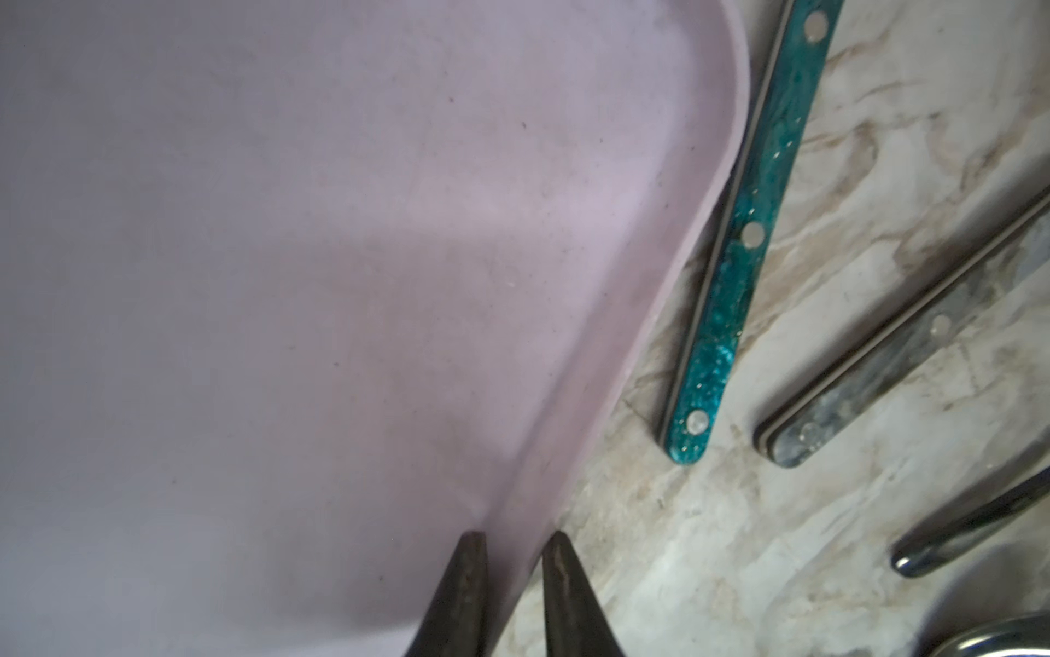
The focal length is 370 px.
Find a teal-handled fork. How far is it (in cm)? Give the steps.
Location: (739, 244)
Opposite edges: (720, 219), (770, 235)
Apparent size = sqrt((770 - 720)^2 + (235 - 219)^2) = 52 px
Actual size ≈ 1.3 cm
Depth = focal length * actual size / apparent size = 370 * 1.3 / 52 = 9.2 cm
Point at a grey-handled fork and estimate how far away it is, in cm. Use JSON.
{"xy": [887, 363], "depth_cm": 10.0}
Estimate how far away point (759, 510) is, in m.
0.10
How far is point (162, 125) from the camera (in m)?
0.08
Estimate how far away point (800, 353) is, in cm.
9.8
